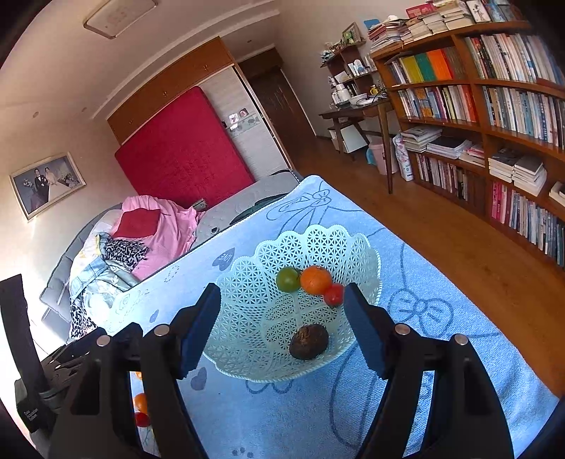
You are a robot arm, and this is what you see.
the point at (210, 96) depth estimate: 2.71 m
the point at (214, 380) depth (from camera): 0.22 m
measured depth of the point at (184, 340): 0.07 m
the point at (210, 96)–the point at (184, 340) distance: 3.52 m
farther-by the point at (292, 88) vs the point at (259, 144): 1.26 m
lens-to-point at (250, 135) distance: 3.13 m
